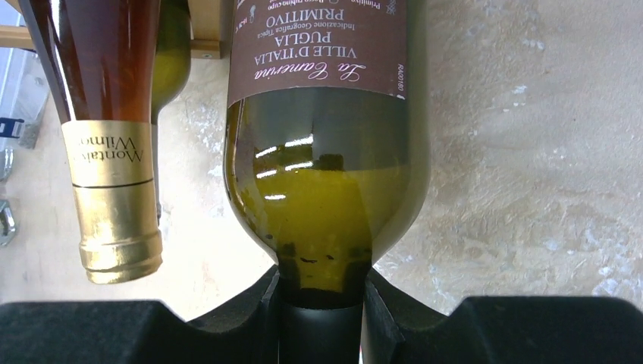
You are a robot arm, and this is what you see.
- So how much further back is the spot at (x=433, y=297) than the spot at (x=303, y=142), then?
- 4.6 in.
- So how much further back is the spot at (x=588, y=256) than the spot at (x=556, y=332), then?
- 5.4 in.
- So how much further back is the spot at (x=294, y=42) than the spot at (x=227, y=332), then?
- 1.9 in.
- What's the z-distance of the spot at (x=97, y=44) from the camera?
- 4.5 in.
